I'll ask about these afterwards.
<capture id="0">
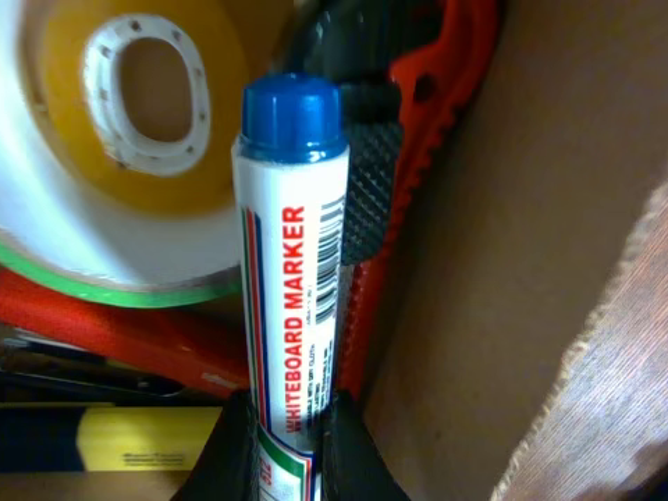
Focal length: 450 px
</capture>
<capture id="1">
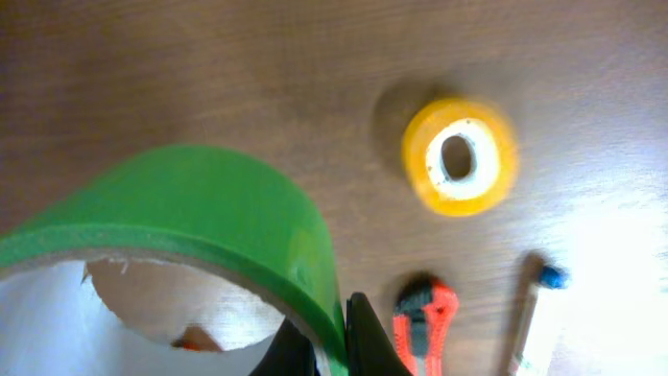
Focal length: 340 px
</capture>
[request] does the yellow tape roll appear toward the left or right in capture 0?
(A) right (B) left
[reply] B
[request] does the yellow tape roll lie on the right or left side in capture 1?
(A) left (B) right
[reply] B
